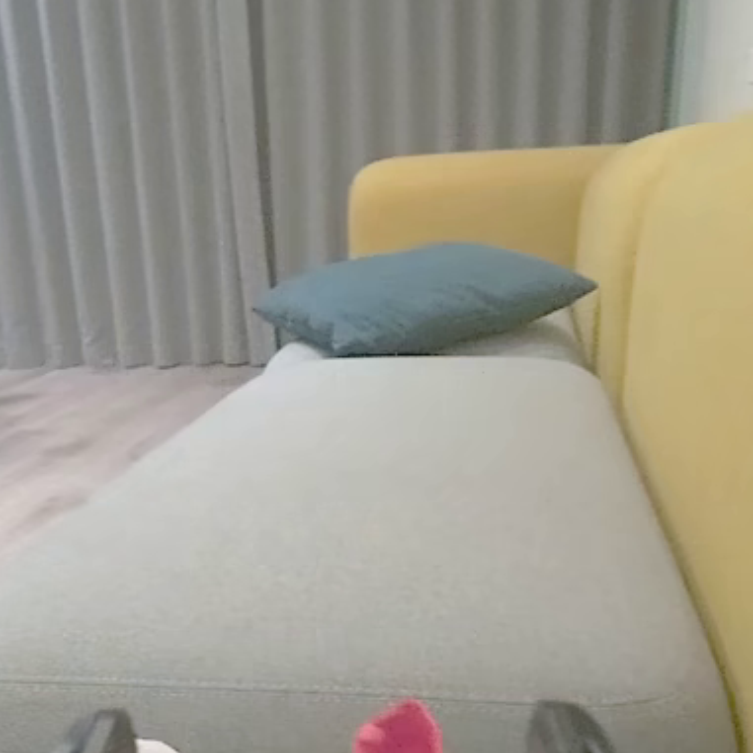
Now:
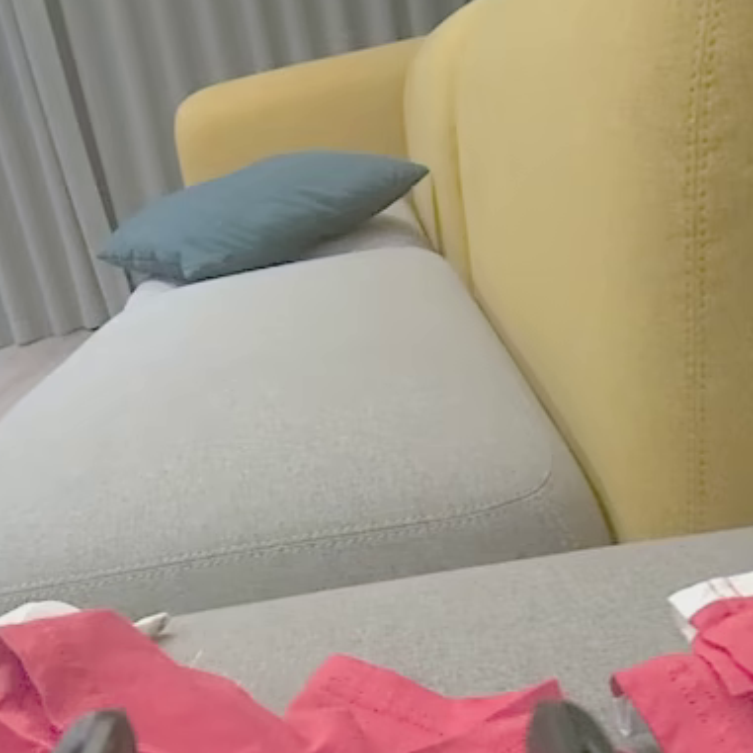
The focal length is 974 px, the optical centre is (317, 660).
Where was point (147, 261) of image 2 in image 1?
[298, 325]
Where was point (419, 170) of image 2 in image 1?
[587, 285]
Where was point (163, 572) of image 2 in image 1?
[259, 698]
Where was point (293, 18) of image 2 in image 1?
[485, 99]
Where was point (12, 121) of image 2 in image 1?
[195, 155]
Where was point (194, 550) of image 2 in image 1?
[295, 682]
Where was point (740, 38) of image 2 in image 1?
out of view
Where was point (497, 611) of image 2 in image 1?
out of view
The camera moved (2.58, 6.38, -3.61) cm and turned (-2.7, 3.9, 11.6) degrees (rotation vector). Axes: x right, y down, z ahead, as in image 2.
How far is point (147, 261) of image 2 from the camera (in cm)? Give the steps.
In image 1: (298, 325)
Lens distortion: small
Without the rotation = (298, 325) rotated by (2.7, -3.9, -11.6) degrees = (158, 289)
Shift in y = 289 - 261 = 28 px
Pixels from centre = 289 - 660 = -371 px
Depth = (focal length * move down - pixels from centre * move ahead) / shift = (974 * 6.38 - (-371) * (-3.61)) / 28 = (6214.12 - 1339.31) / 28 = 4874.81 / 28 = 174.1 cm
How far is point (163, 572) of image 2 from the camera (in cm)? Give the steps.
In image 1: (259, 698)
Lens distortion: small
Without the rotation = (259, 698) rotated by (2.7, -3.9, -11.6) degrees = (197, 670)
Shift in y = 670 - 572 = 98 px
Pixels from centre = 670 - 660 = 10 px
Depth = (focal length * move down - pixels from centre * move ahead) / shift = (974 * 6.38 - 10 * (-3.61)) / 98 = (6214.12 - (-36.1)) / 98 = 6250.22 / 98 = 63.8 cm
